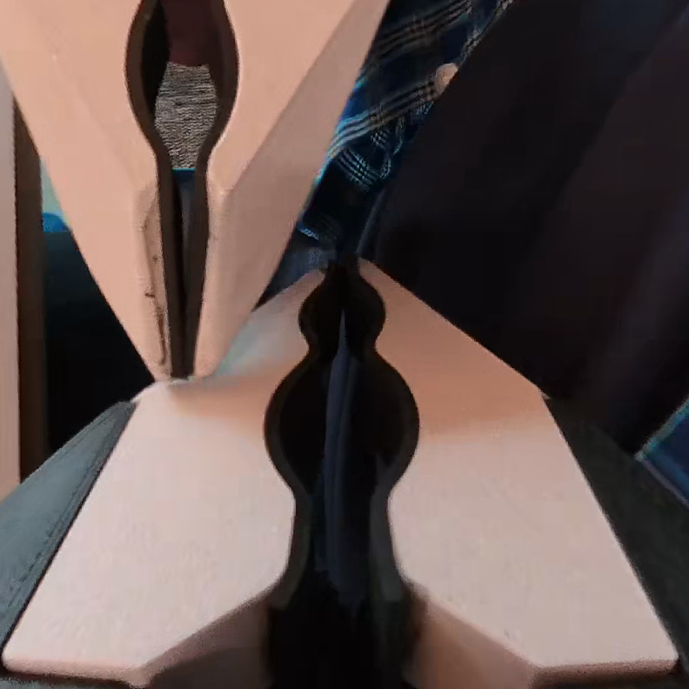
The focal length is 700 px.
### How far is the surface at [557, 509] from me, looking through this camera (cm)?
approx. 7.9 centimetres

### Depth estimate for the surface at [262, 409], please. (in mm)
approx. 94 millimetres

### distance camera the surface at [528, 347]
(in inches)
approx. 5.2 inches

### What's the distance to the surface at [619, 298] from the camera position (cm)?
approx. 11.6 centimetres

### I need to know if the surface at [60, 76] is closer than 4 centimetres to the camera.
no

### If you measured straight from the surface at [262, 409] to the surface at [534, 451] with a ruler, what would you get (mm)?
approx. 36 millimetres

